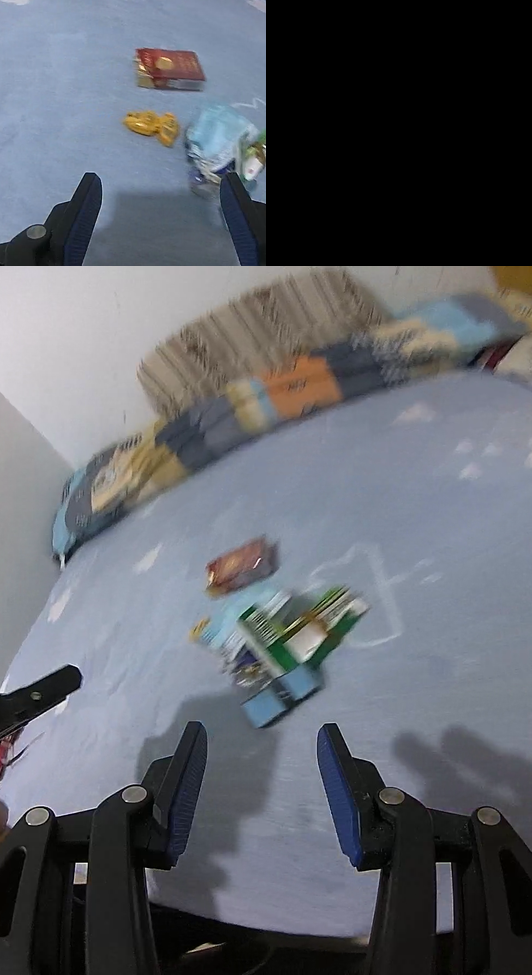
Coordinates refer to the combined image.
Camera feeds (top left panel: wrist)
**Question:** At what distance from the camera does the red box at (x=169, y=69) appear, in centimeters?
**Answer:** The depth is 34 centimeters.

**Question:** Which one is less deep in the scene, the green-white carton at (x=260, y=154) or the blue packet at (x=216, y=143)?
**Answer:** It looks like the blue packet is nearer.

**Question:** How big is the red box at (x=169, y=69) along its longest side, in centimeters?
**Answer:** Probably 9 centimeters.

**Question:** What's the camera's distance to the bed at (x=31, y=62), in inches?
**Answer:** Roughly 12 inches from the viewpoint.

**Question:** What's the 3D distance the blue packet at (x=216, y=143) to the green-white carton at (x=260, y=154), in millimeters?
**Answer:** About 82 millimeters.

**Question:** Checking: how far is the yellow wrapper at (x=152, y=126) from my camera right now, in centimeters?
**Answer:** Estimated at 29 centimeters.

